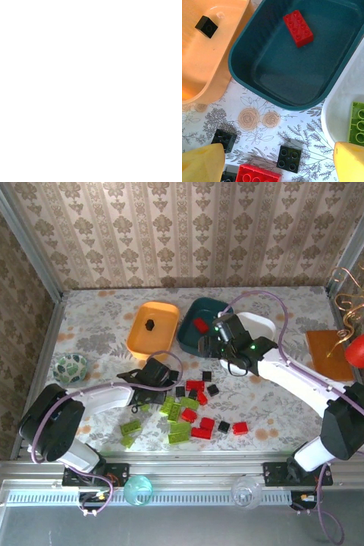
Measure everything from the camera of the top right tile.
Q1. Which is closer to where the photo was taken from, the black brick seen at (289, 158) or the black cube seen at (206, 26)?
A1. black brick

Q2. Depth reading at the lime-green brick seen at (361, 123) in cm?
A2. 21.6

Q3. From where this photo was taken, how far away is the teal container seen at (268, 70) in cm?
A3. 29.6

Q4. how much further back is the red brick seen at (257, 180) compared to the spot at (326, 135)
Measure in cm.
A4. 5.0

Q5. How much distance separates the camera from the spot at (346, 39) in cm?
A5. 27.2

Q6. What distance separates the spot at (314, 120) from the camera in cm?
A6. 25.4

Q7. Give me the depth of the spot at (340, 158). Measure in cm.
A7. 8.4

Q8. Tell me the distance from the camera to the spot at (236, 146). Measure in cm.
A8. 27.8

